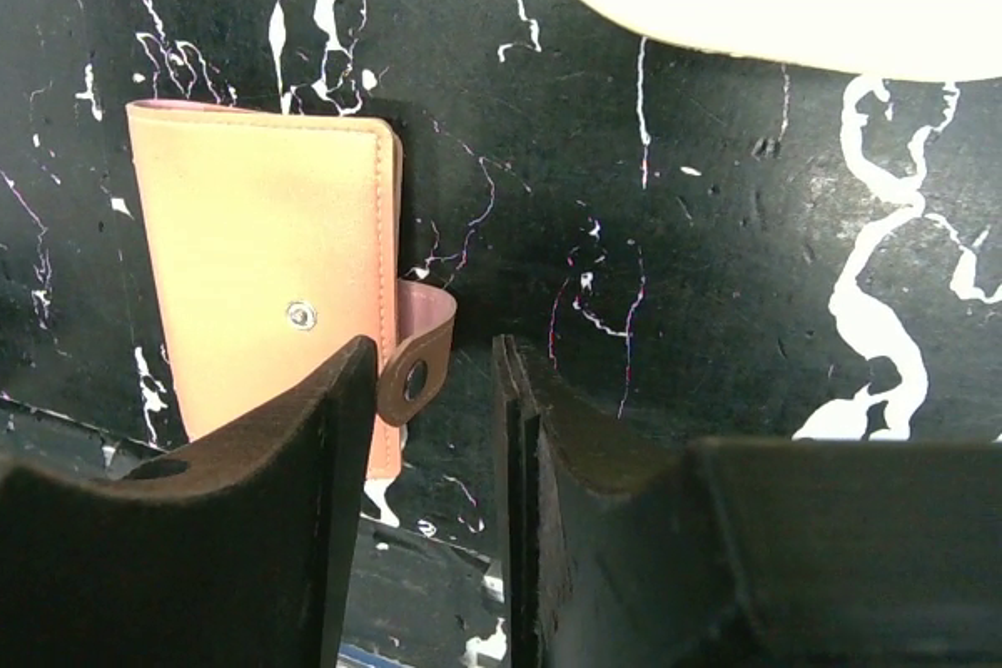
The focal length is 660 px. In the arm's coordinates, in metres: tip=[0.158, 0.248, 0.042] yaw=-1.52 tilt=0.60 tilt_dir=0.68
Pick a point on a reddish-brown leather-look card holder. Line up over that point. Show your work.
Reddish-brown leather-look card holder: at (273, 209)
Going straight down, the gripper lands at: (444, 334)
Gap right in the picture ~ -0.048 m
Gap up in the picture ~ 0.023 m
Picture right, in the arm's axes = (cos(yaw), sin(yaw)) = (cos(-1.52), sin(-1.52)) = (0.051, -0.999)
Picture up, in the arm's axes = (-sin(yaw), cos(yaw)) = (0.999, 0.051)
Move = gap right * picture right + gap up * picture up = -0.048 * (0.051, -0.999) + 0.023 * (0.999, 0.051) = (0.021, 0.049) m
Goal = tip + move = (0.158, 0.248) + (0.021, 0.049) = (0.179, 0.297) m
Length of the move = sqrt(0.021**2 + 0.049**2) = 0.053 m
Already lined up (within 0.02 m)? 0.053 >= 0.02, so no
